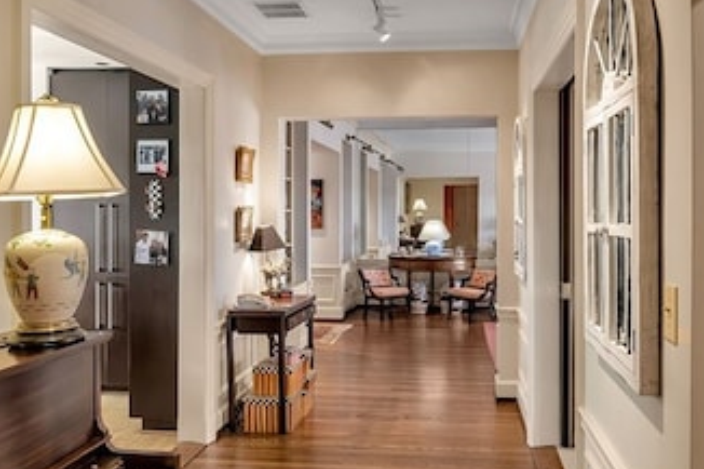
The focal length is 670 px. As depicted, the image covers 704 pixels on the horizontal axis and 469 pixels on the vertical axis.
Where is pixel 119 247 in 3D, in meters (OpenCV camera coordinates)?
(-1.73, 0.10, 5.13)

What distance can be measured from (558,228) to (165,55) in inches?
101

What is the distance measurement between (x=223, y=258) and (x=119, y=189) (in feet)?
8.85

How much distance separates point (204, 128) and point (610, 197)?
10.0 feet

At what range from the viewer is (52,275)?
6.41 feet

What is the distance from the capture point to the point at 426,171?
542 inches

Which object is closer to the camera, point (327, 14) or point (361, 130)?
point (327, 14)

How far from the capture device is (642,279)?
1579mm

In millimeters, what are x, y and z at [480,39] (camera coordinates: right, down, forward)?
(1013, -1516, 5160)

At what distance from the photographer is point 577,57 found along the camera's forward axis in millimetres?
2676

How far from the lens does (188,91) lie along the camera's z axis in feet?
14.6

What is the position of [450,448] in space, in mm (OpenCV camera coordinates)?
(644, 1379, 4284)

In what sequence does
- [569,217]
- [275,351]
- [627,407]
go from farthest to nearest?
[275,351] → [569,217] → [627,407]

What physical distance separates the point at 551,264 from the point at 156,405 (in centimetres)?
286

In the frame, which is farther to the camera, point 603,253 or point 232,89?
point 232,89

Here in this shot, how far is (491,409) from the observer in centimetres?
512

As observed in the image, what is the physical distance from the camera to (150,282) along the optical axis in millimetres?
4730

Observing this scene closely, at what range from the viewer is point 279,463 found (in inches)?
161

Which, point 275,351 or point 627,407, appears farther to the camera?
point 275,351

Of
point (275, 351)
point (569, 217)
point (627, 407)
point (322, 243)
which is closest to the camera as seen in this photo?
point (627, 407)

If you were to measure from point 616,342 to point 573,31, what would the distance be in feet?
4.73

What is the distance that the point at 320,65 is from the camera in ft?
17.8

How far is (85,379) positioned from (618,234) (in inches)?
65.8
